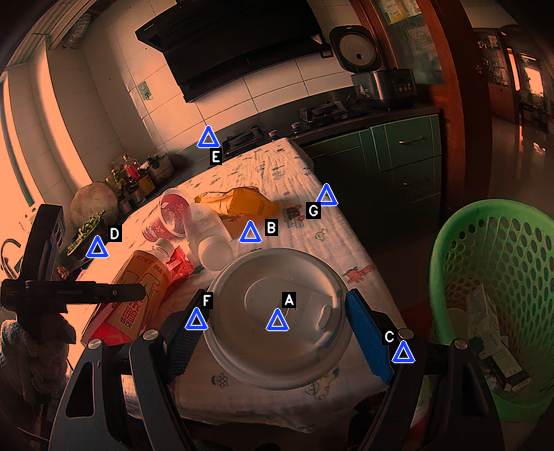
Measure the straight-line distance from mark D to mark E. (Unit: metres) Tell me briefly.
Close to 0.919 m.
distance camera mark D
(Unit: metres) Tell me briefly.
Depth: 0.720 m.
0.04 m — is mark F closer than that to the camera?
No.
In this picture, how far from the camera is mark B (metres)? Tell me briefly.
About 0.297 m from the camera.
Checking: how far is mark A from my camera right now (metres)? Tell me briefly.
Approximately 0.108 m.
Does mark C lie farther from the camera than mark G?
No.
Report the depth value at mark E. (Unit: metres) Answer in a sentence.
The depth is 1.206 m.
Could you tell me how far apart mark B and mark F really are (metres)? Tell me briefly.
Roughly 0.210 m in a straight line.
